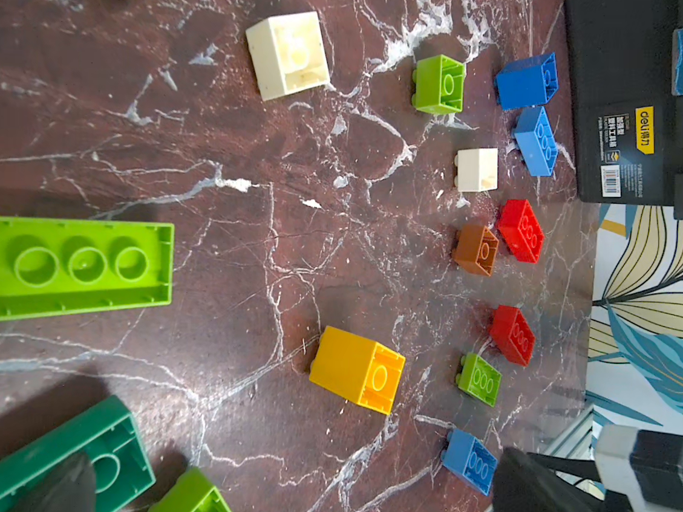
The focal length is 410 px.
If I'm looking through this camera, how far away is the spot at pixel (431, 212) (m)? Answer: About 0.336 m.
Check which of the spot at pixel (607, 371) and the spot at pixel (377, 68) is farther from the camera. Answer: The spot at pixel (607, 371).
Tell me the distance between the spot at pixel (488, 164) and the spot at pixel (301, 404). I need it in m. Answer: About 0.235 m.
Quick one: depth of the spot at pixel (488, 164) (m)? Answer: About 0.350 m.
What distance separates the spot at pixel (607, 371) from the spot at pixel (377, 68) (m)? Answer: About 0.708 m.
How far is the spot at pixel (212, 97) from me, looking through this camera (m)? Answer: About 0.183 m.
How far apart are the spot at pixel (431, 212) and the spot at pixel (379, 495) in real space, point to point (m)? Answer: About 0.205 m.
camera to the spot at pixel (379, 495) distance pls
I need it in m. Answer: About 0.317 m.
